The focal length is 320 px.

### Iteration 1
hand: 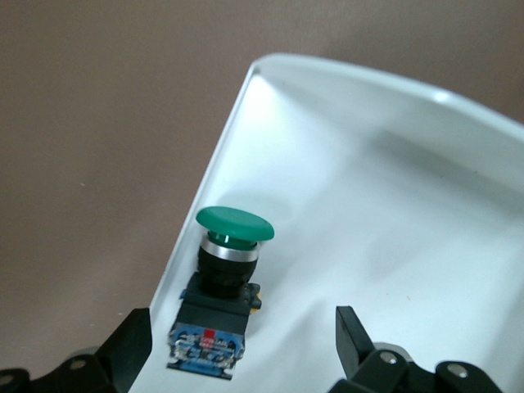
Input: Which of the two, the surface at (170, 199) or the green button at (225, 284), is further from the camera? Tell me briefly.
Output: The surface at (170, 199) is deeper.
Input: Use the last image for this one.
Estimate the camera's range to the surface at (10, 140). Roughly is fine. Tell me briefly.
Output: 24 cm.

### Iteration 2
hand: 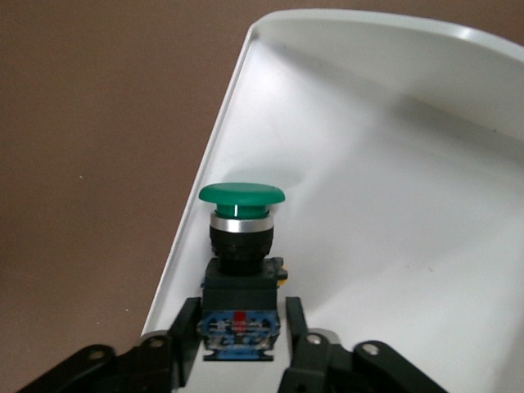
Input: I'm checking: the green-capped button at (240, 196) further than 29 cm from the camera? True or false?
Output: false
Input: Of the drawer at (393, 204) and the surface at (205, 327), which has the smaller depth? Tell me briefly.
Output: Should be the surface at (205, 327).
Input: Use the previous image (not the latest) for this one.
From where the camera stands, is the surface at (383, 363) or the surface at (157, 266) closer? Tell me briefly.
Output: The surface at (383, 363).
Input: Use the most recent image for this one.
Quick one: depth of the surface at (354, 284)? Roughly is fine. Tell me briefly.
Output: 21 cm, roughly.
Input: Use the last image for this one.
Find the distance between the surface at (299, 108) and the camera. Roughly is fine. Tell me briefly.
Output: 19 cm.
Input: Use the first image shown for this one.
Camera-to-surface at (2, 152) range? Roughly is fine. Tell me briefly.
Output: It's roughly 24 cm from the lens.
